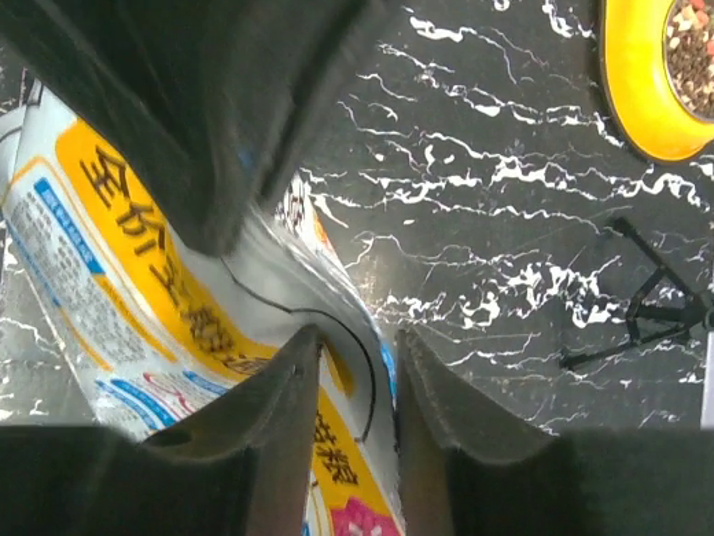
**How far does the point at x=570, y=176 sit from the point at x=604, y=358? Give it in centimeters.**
18.1 centimeters

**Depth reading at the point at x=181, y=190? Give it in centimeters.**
10.6 centimeters

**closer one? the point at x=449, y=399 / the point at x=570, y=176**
the point at x=449, y=399

